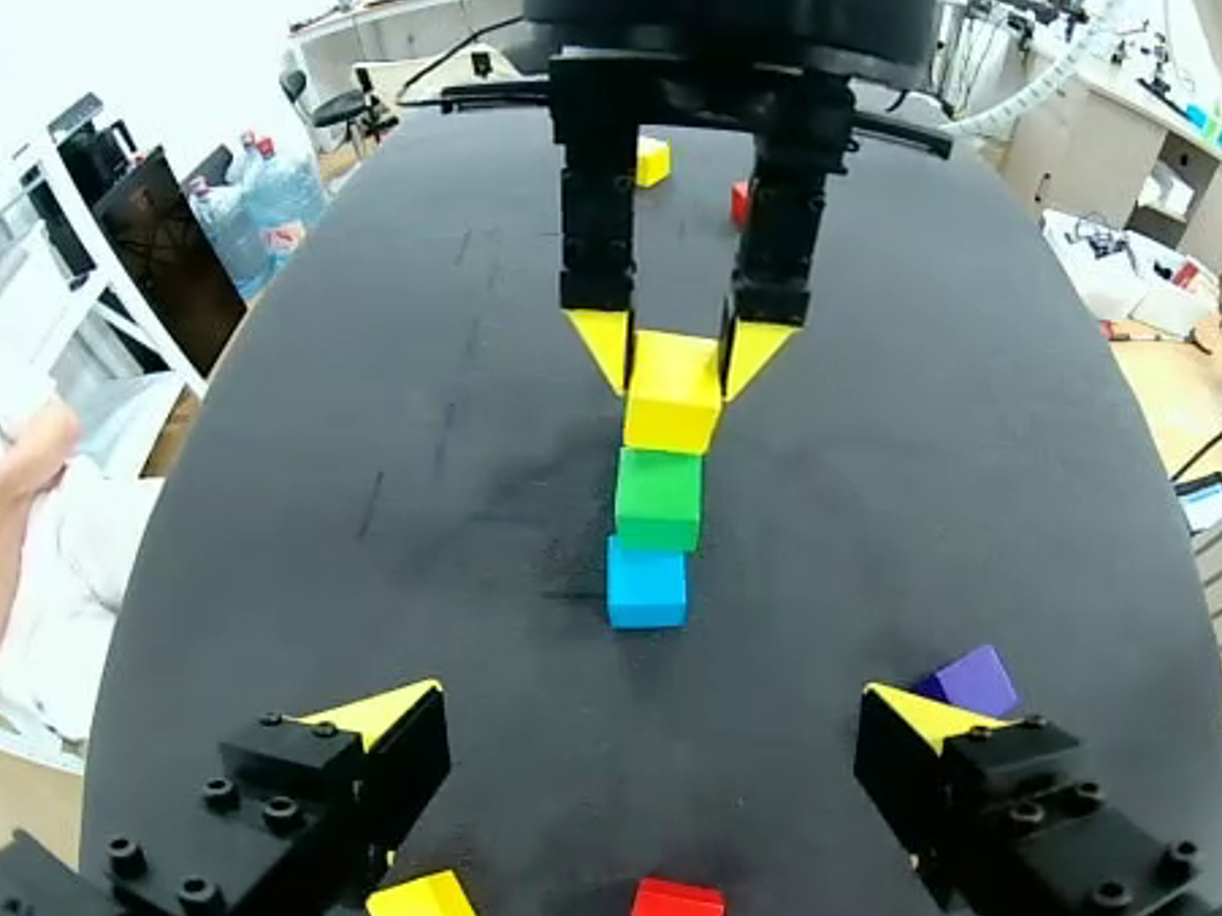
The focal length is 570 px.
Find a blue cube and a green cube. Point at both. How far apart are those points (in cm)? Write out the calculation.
Blue cube: pixel (643, 578), depth ≈ 21.8 cm
Green cube: pixel (657, 483), depth ≈ 20.7 cm
Gap across the image ≈ 3.7 cm
Depth gap = 21.8 − 20.7 = 1.1 cm
Total distance = √(gap across the image² + depth gap²) = √(3.7² + 1.1²) = 3.9 cm
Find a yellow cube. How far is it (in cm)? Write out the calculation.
Position in the image: (673, 383)
Edges: (668, 451), (681, 336)
Size in the image = √((681 − 668)² + (451 − 336)²) = 116 px
Real size ≈ 4.1 cm
Depth = focal length × real size ÷ size in the image = 570 × 4.1 ÷ 116 = 20.1 cm
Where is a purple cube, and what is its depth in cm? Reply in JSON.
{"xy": [976, 687], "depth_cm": 18.9}
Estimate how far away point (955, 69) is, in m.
1.780
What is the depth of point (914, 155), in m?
0.470
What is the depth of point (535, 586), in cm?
25.0
